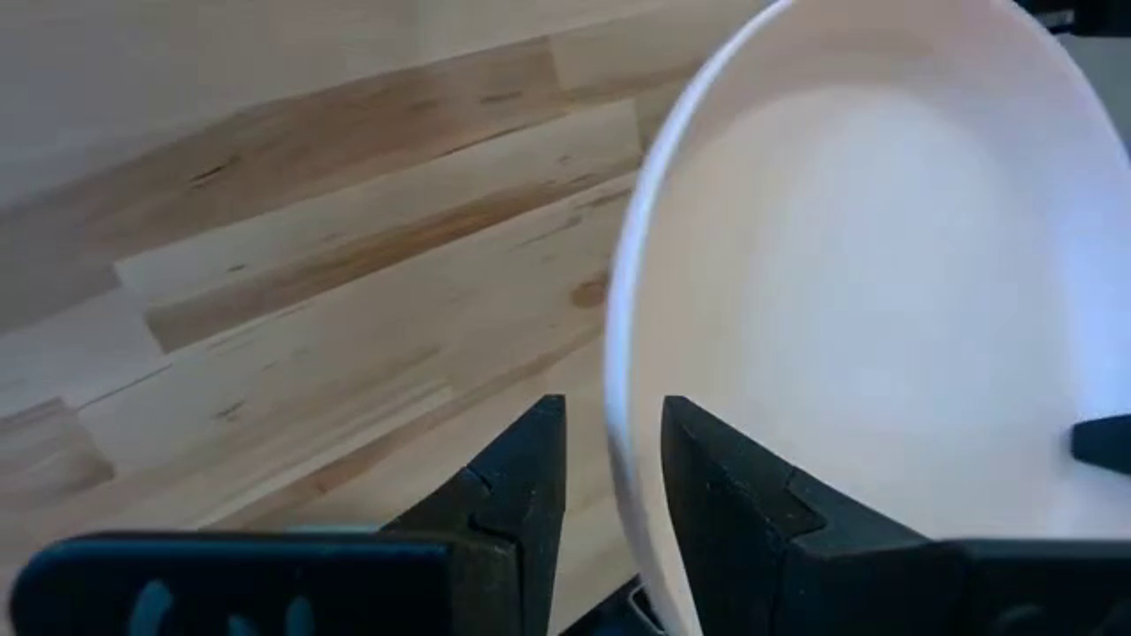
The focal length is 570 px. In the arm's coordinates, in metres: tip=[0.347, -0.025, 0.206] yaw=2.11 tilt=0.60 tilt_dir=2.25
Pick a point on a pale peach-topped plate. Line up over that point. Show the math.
Pale peach-topped plate: pixel (870, 294)
Where the gripper would land: (622, 422)
Gap right in the picture ≈ 0.099 m
Gap up in the picture ≈ 0.011 m
Picture right, in the arm's axes = (cos(yaw), sin(yaw)) = (cos(2.11), sin(2.11)) = (-0.513, 0.858)
Picture up, in the arm's axes = (-sin(yaw), cos(yaw)) = (-0.858, -0.513)
Move = gap right · picture right + gap up · picture up = 0.099 · (-0.513, 0.858) + 0.011 · (-0.858, -0.513) = (-0.060, 0.079) m
Target = tip + move = (0.347, -0.025) + (-0.060, 0.079) = (0.287, 0.054) m
Distance to move = √((-0.060)² + 0.079²) = 0.099 m
Lined up to begin with (within 0.02 m)? 0.099 ≥ 0.02, so no
